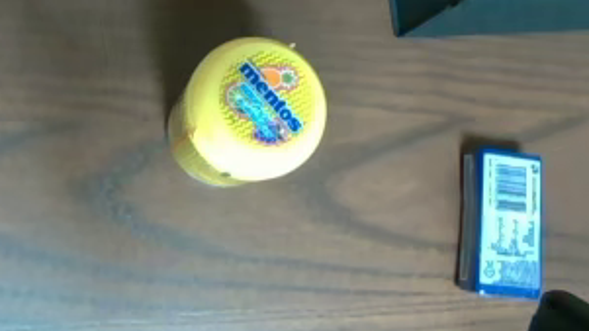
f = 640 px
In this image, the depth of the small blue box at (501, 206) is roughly 33.5 cm.
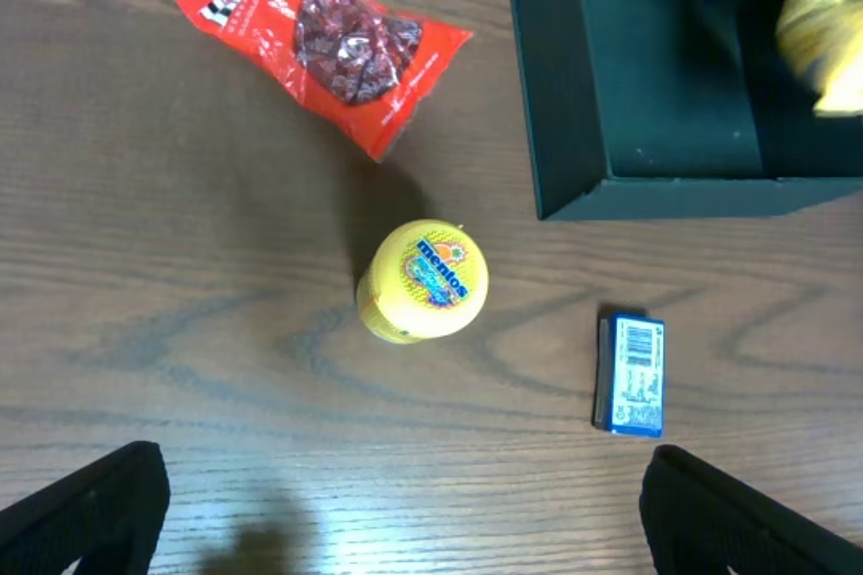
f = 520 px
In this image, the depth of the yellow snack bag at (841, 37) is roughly 25.1 cm.
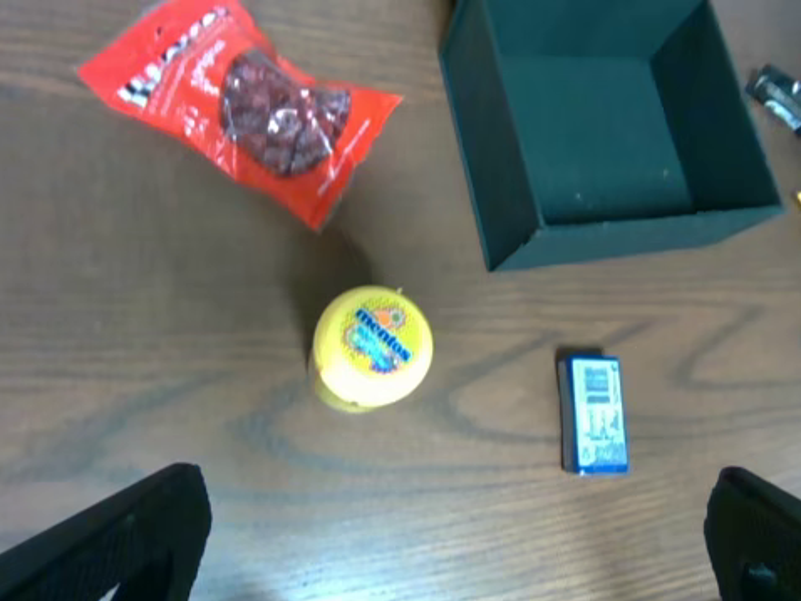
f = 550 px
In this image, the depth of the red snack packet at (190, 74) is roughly 32.5 cm.
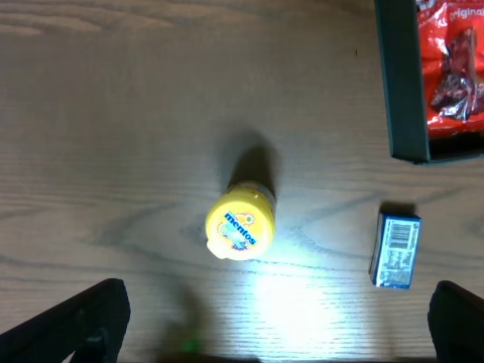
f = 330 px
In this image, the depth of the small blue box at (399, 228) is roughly 32.9 cm.
